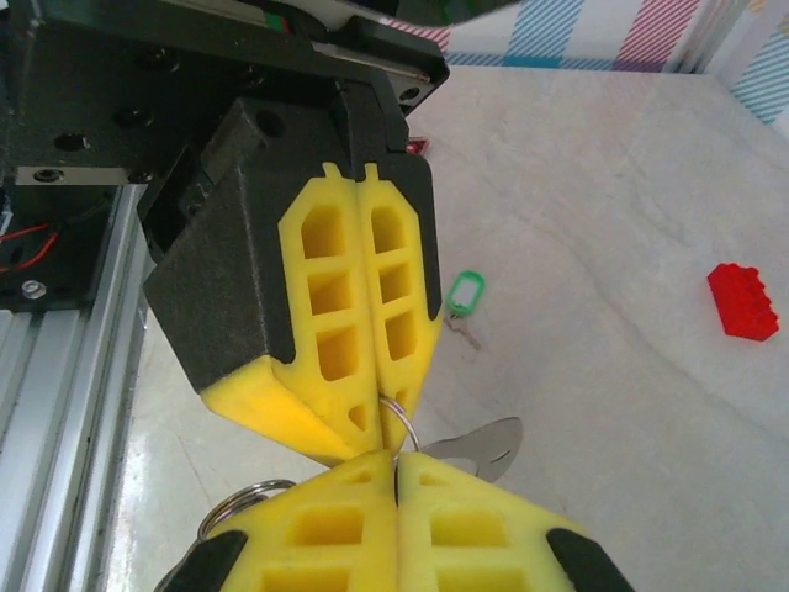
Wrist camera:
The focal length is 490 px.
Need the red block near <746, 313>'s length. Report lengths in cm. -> about 6.6 cm
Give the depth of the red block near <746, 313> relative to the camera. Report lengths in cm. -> about 38.1 cm
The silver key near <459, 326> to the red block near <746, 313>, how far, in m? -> about 0.232 m
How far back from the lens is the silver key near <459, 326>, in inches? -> about 14.3 in
